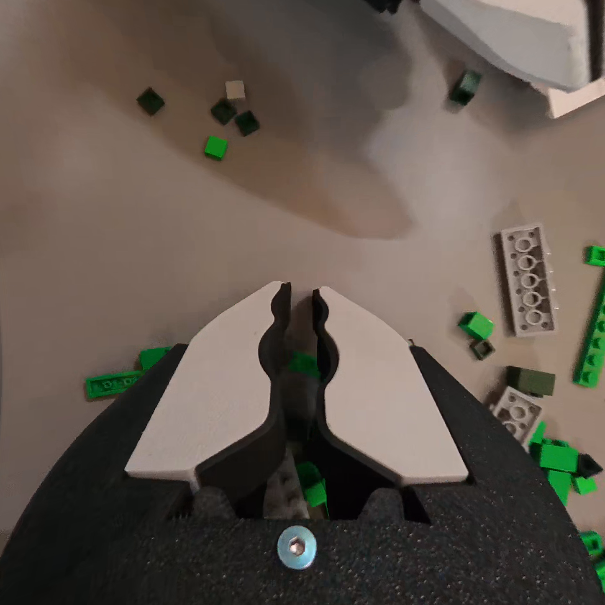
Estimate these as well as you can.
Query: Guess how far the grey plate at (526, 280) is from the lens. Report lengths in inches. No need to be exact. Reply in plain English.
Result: Depth: 6 inches.
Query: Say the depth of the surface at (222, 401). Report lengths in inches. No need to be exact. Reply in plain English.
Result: It's 3 inches away.
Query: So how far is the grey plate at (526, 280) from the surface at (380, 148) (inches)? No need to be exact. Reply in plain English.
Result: They're about 3 inches apart.
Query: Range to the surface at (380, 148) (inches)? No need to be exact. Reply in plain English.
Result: Roughly 6 inches from the viewpoint.
